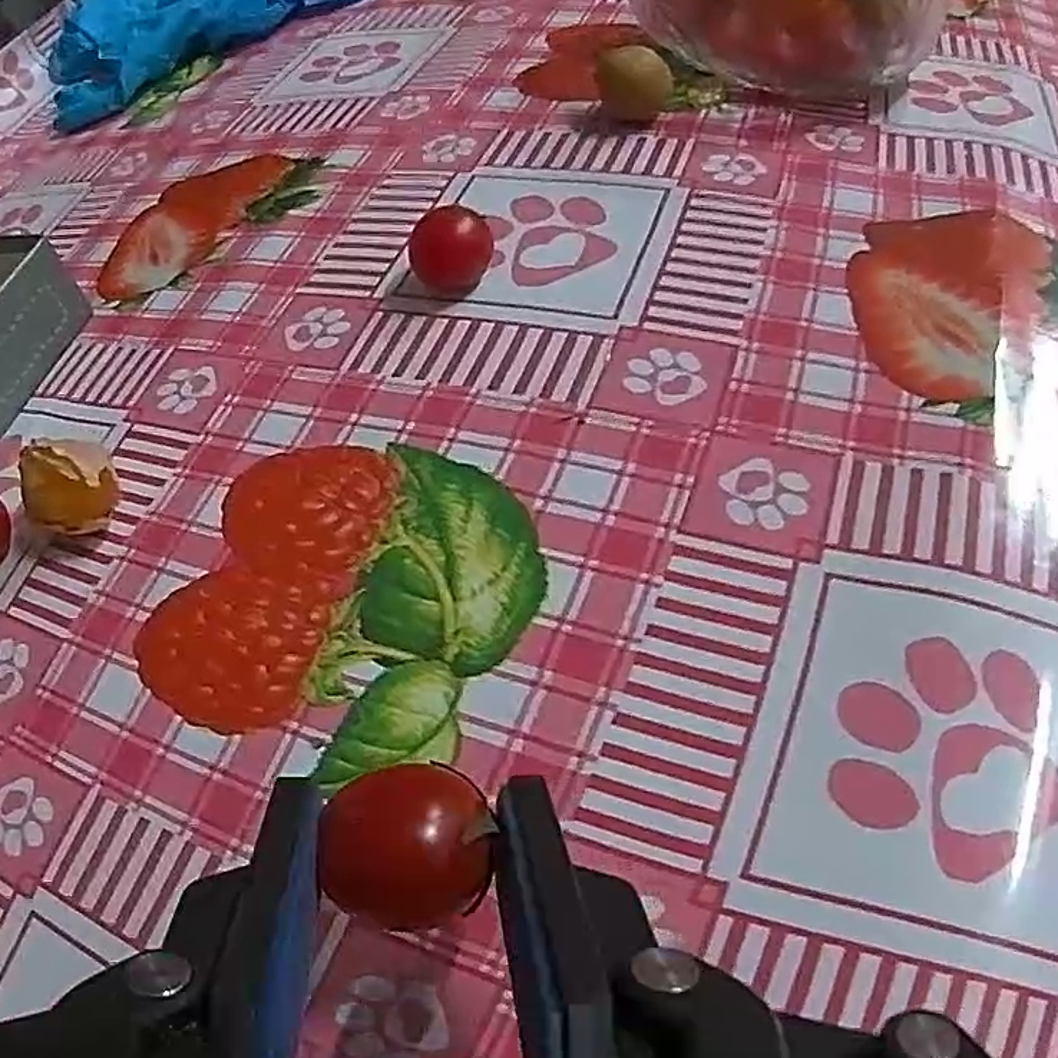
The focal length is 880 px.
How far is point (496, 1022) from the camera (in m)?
0.13
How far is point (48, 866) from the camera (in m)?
0.17
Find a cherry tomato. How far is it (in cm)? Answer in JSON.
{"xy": [406, 847], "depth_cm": 10.7}
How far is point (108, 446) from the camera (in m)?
0.24
